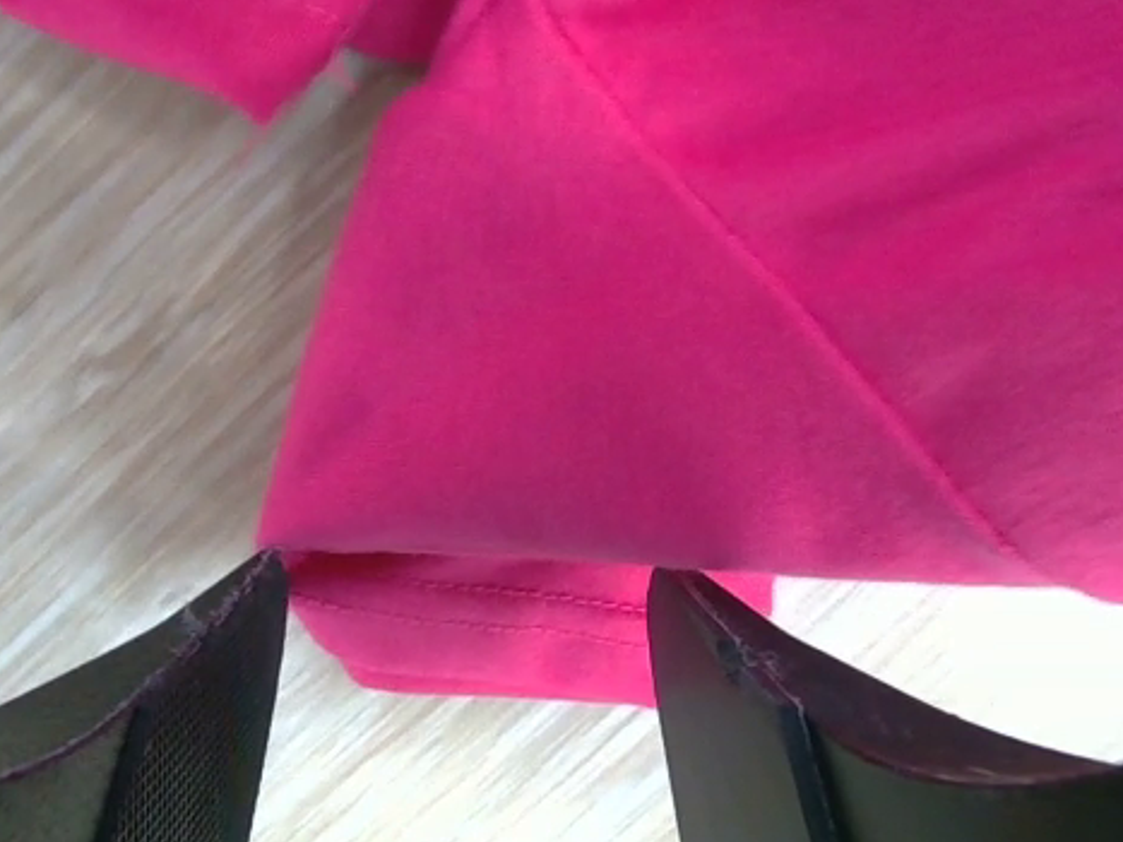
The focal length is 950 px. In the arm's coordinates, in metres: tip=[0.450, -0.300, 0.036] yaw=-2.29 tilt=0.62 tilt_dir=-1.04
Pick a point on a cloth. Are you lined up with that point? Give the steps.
Cloth: pixel (806, 227)
Where the gripper would land if it went straight down: (465, 561)
Offset right in the image ≈ 0.054 m
Offset up in the image ≈ 0.054 m
Image right, in the arm's axes = (cos(yaw), sin(yaw)) = (cos(-2.29), sin(-2.29)) = (-0.659, -0.752)
Image up, in the arm's axes = (-sin(yaw), cos(yaw)) = (0.752, -0.659)
Move = offset right * image right + offset up * image up = 0.054 * (-0.659, -0.752) + 0.054 * (0.752, -0.659) = (0.005, -0.076) m
Target = tip + move = (0.450, -0.300) + (0.005, -0.076) = (0.455, -0.376) m
Distance to move = sqrt(0.005^2 + (-0.076)^2) = 0.076 m
Lined up (within 0.02 m)? 0.076 >= 0.02, so no
